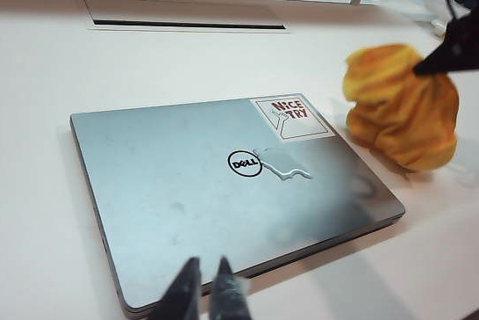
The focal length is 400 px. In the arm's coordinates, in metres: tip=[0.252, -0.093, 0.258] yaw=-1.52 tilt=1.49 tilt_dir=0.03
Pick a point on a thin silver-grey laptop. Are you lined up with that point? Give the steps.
Thin silver-grey laptop: at (251, 182)
Where the gripper would land if lowered vertically: below the picture
Offset right in the picture ≈ 0.060 m
Offset up in the picture ≈ 0.256 m
Picture right, in the arm's axes = (cos(yaw), sin(yaw)) = (cos(-1.52), sin(-1.52)) = (0.051, -0.999)
Picture up, in the arm's axes = (-sin(yaw), cos(yaw)) = (0.999, 0.051)
Move = offset right · picture right + offset up · picture up = 0.060 · (0.051, -0.999) + 0.256 · (0.999, 0.051) = (0.259, -0.047) m
New position = tip + move = (0.252, -0.093) + (0.259, -0.047) = (0.511, -0.140) m
Distance to move = √(0.259² + (-0.047)²) = 0.263 m
Lined up (within 0.02 m)? 0.263 ≥ 0.02, so no
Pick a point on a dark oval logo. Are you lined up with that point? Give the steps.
Dark oval logo: at (245, 163)
Where the gripper would land if lowered vertically: below the picture
Offset right in the picture ≈ 0.052 m
Offset up in the picture ≈ 0.284 m
Picture right, in the arm's axes = (cos(yaw), sin(yaw)) = (cos(-1.52), sin(-1.52)) = (0.051, -0.999)
Picture up, in the arm's axes = (-sin(yaw), cos(yaw)) = (0.999, 0.051)
Move = offset right · picture right + offset up · picture up = 0.052 · (0.051, -0.999) + 0.284 · (0.999, 0.051) = (0.286, -0.037) m
New position = tip + move = (0.252, -0.093) + (0.286, -0.037) = (0.538, -0.130) m
Distance to move = √(0.286² + (-0.037)²) = 0.288 m
Lined up (within 0.02 m)? 0.288 ≥ 0.02, so no
